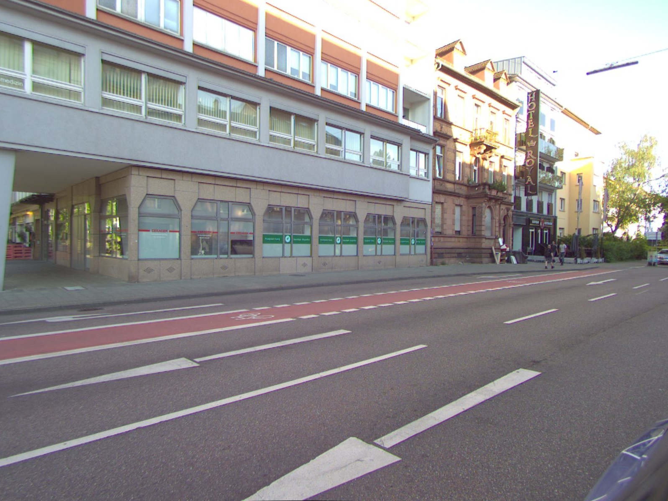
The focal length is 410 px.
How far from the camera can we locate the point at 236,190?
1698cm

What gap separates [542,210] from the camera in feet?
138

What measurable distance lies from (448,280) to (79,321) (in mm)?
14784

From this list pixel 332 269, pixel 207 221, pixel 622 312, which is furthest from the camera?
pixel 332 269

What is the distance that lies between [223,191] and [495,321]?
38.4 ft

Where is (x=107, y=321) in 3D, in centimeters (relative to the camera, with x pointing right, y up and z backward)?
(-458, -138, -807)

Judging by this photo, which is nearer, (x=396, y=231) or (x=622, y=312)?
(x=622, y=312)

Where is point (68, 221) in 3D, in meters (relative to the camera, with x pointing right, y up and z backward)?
(-13.18, 1.38, -19.60)

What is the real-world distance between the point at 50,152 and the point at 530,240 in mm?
38080

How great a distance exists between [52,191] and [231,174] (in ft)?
42.5

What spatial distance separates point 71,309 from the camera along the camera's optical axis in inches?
380

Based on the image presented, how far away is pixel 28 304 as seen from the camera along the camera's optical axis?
9443 mm

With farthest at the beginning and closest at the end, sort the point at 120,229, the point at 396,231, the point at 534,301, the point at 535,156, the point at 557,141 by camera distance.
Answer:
the point at 557,141, the point at 535,156, the point at 396,231, the point at 120,229, the point at 534,301

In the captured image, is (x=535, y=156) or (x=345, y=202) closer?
(x=345, y=202)

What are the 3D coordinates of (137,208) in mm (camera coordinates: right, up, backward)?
(-6909, 1416, -14086)

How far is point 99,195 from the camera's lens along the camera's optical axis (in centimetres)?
1655

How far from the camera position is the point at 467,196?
102 ft

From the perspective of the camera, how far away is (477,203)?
3114 cm

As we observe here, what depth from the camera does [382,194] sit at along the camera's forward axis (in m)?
23.5

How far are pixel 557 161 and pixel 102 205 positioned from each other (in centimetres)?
4330

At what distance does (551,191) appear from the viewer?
144 ft

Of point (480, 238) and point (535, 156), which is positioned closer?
point (480, 238)

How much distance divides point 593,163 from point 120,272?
159 feet
